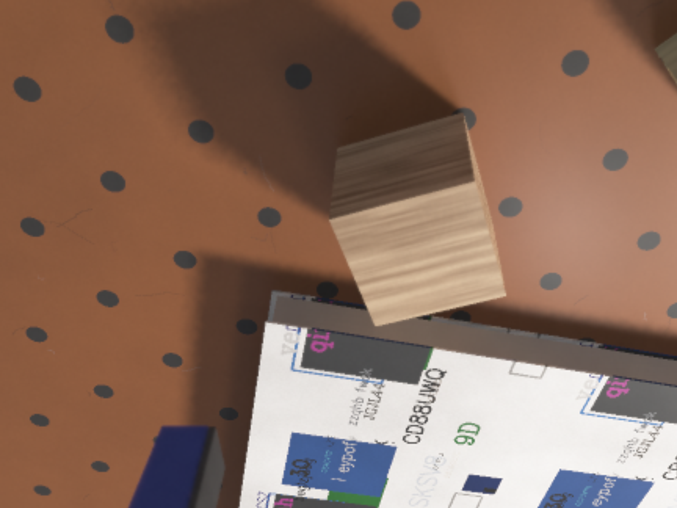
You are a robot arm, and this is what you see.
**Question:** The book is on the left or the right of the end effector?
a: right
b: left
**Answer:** a: right

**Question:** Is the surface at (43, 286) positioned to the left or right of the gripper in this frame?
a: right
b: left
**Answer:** b: left

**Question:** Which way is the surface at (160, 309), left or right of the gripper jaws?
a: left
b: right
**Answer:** a: left

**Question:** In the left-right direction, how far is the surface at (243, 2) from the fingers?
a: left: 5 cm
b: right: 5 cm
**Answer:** a: left: 5 cm

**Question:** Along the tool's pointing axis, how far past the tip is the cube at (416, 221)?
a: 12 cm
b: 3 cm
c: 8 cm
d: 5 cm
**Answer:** c: 8 cm

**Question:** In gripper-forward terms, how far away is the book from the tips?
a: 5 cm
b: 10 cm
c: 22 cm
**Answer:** b: 10 cm

